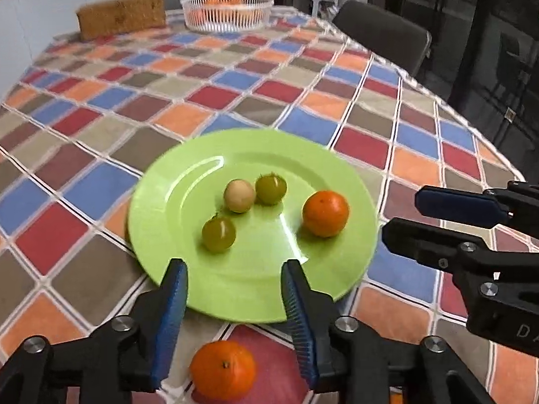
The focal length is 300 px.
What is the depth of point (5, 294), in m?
0.206
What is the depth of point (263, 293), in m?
0.207
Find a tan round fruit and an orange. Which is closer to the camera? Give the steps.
Tan round fruit: pixel (239, 194), depth: about 26.2 cm
Orange: pixel (325, 213), depth: about 23.6 cm
Comparison: 23.6 < 26.2
Closer: orange
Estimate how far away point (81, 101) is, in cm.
44.9
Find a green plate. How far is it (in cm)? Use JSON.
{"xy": [188, 250], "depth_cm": 24.2}
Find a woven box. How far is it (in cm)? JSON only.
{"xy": [122, 14], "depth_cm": 70.3}
